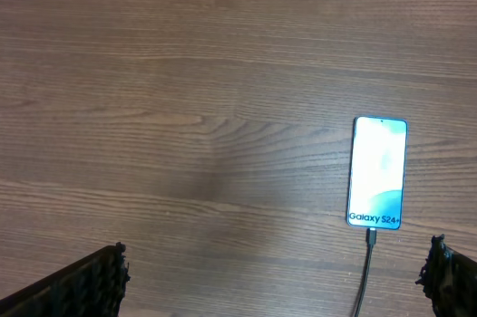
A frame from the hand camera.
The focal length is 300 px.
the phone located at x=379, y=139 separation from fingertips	36.9 cm
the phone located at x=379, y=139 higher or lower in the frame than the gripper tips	higher
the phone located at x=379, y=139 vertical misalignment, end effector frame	down: 8.8 cm
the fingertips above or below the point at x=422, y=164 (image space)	below
